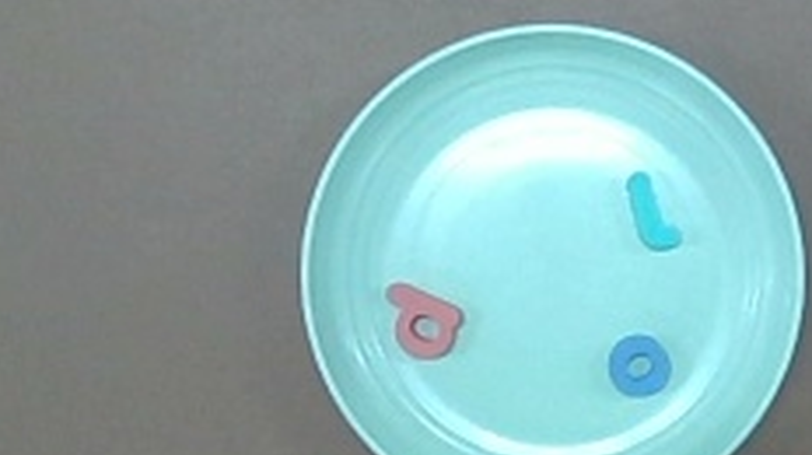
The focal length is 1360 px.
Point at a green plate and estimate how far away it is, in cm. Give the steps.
Pixel: (512, 155)
Edges: (302, 276), (806, 276)
Span in pixels = 806 - 302 = 504 px
Real span: about 19.7 cm
Depth = focal length * real span / span in pixels = 1360 * 19.7 / 504 = 53.2 cm
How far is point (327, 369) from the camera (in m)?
0.538
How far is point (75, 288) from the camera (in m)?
0.555
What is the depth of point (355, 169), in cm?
53.2
